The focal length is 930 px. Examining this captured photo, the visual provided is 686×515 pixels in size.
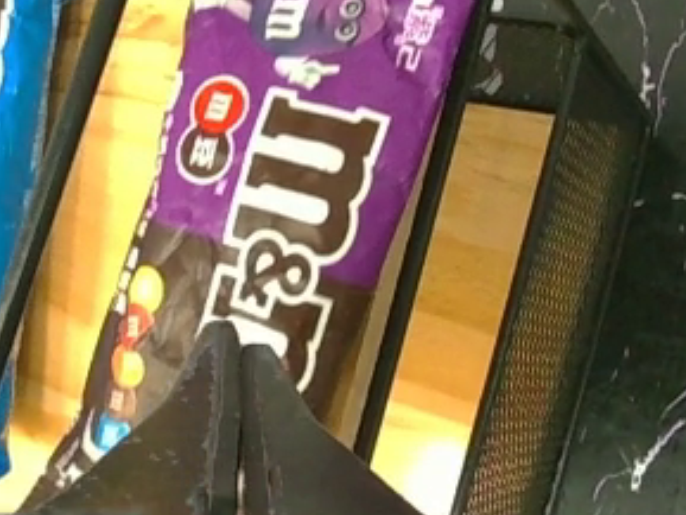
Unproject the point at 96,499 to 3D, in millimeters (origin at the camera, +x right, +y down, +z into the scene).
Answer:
(-22, 21, 80)

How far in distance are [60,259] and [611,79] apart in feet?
0.518

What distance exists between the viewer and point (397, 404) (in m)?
0.336

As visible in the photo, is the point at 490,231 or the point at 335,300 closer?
the point at 335,300

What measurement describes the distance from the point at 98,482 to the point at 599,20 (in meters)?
0.292

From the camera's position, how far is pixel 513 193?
32.4 centimetres

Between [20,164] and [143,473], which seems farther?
[20,164]

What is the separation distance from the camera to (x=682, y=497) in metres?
0.305

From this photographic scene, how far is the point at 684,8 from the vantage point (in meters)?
0.319

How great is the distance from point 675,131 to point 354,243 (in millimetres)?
190

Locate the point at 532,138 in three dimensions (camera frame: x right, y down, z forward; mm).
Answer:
(64, -40, 323)

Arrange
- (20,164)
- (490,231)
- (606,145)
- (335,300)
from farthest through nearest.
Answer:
(490,231) > (606,145) > (20,164) > (335,300)

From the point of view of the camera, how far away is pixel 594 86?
0.836ft

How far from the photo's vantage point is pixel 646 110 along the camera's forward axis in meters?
0.314

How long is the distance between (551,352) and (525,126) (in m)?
0.081

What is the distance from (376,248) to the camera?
0.167 meters

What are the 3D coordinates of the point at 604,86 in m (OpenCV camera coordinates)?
(0.072, -0.047, 0.264)

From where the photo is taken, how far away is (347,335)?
170mm

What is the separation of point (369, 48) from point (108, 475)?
10.4 cm

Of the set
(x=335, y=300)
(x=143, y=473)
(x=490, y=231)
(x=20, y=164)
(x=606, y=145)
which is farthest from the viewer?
(x=490, y=231)

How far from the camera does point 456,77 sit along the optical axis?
177 mm

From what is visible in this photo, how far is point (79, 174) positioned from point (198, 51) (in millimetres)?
53

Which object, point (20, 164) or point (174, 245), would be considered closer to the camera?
point (174, 245)
